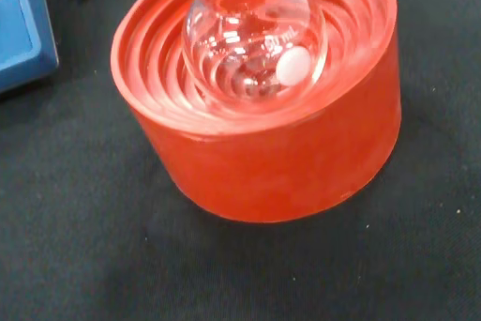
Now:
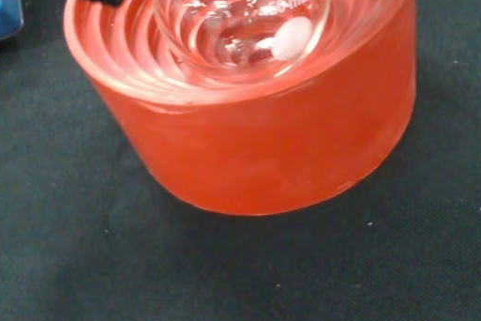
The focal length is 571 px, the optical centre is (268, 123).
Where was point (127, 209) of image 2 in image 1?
[162, 221]
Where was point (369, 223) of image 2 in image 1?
[367, 226]
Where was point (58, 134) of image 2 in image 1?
[96, 158]
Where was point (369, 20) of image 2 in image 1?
[362, 62]
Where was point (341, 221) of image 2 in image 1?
[343, 225]
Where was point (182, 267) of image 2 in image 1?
[212, 267]
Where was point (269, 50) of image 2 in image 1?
[277, 84]
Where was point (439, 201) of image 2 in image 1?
[423, 206]
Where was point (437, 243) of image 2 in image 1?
[422, 240]
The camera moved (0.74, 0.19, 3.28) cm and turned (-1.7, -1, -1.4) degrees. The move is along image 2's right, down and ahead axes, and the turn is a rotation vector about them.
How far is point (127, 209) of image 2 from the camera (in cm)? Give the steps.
In image 1: (162, 221)
Lens distortion: small
With the camera's turn undone = (162, 221) rotated by (1.7, 1, 1.4) degrees = (171, 201)
Disparity in x = 171 - 127 = 44 px
Pixels from centre = 171 - 268 = -97 px
Depth = (focal length × move right - pixels from centre × move ahead) / disparity = (571 × 0.74 - (-97) × 3.28) / 44 = (422.54 - (-318.16)) / 44 = 740.7 / 44 = 16.8 cm
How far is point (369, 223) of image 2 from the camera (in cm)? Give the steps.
In image 1: (367, 226)
Lens distortion: small
With the camera's turn undone = (367, 226) rotated by (1.7, 1, 1.4) degrees = (374, 211)
Disparity in y = 211 - 223 = -12 px
Pixels from centre = 211 - 123 = 88 px
Depth = (focal length × move down - pixels from centre × move ahead) / disparity = (571 × 0.19 - 88 × 3.28) / (-12) = (108.49 - 288.64) / (-12) = -180.15 / (-12) = 15.0 cm
